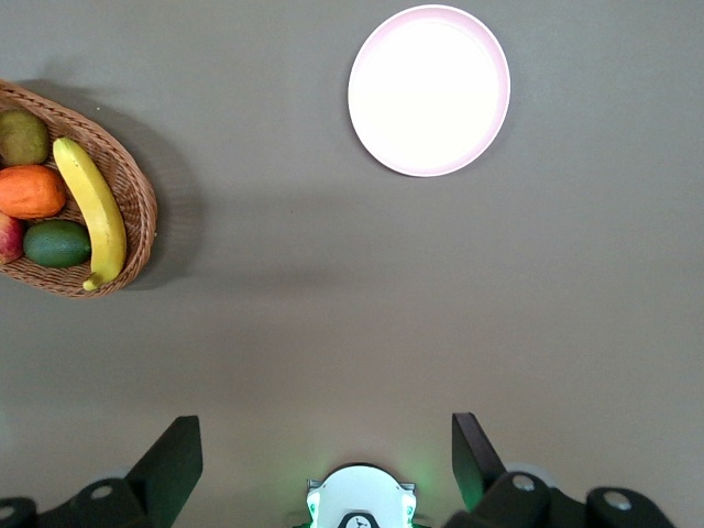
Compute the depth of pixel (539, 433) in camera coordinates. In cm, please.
68.9 cm
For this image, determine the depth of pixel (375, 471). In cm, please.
71.4 cm
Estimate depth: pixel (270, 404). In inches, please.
27.3 in
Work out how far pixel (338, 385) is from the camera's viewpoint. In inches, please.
26.7 in
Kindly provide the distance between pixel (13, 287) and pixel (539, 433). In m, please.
0.863 m
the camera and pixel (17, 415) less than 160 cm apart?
yes
